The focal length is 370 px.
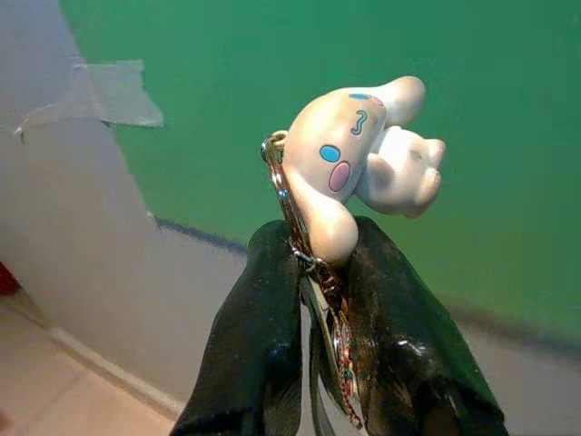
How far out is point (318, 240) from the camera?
0.258 feet

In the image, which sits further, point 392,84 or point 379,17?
point 379,17

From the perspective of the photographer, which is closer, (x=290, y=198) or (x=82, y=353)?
(x=290, y=198)

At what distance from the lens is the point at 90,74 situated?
10.45 inches

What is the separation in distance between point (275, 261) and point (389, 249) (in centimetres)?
2.4

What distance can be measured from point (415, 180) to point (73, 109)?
0.311 m

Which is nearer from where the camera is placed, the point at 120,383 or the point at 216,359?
the point at 216,359

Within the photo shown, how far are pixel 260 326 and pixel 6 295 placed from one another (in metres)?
1.015

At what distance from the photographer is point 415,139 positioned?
3.49 inches

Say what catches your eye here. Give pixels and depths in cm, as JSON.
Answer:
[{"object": "keys", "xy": [321, 264], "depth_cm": 7.9}]

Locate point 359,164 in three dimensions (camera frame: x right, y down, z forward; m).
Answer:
(0.015, -0.011, 0.083)

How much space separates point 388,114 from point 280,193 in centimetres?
3.3

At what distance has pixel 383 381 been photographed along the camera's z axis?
61 millimetres

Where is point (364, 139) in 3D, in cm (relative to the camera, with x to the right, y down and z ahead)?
(1.6, -1.7, 8.2)

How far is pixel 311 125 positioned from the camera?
82mm

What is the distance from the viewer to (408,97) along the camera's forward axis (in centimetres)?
9.2

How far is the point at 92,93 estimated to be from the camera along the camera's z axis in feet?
0.904

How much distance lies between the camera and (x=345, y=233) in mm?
79
